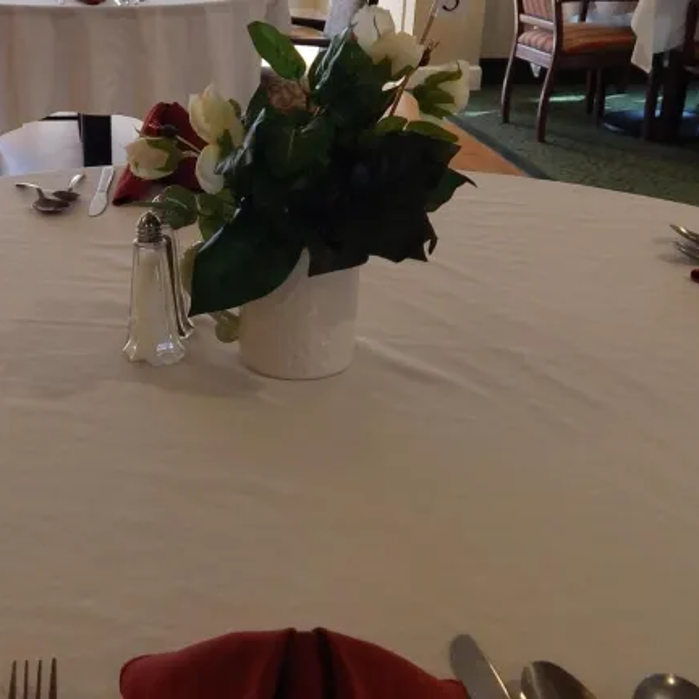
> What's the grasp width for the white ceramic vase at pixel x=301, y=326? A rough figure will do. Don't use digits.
Seven centimetres
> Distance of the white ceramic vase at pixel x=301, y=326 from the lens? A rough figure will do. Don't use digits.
One hundred ten centimetres
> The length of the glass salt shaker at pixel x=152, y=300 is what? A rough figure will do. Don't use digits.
Eleven centimetres
